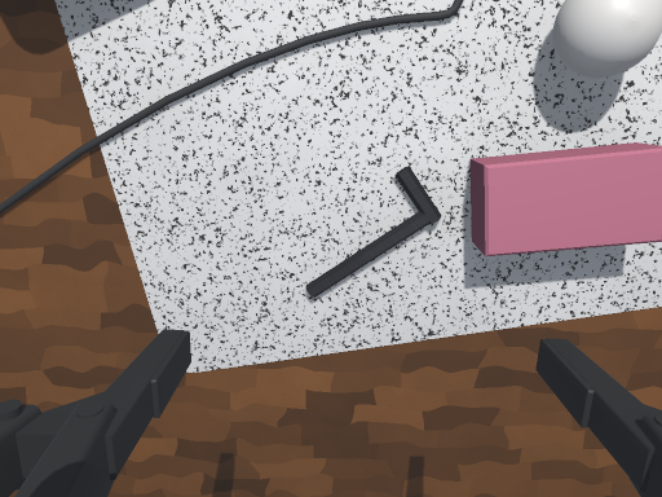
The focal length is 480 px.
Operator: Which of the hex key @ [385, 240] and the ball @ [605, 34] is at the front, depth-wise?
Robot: ball
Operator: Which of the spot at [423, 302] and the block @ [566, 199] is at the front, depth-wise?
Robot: block @ [566, 199]
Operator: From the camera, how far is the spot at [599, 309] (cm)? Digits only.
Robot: 27.1
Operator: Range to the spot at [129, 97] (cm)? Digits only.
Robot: 24.8
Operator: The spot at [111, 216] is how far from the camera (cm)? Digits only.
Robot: 26.7
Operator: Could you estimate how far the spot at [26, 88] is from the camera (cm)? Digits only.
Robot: 24.9
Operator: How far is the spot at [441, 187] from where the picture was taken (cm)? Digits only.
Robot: 25.5
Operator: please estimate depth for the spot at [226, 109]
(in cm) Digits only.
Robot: 24.8
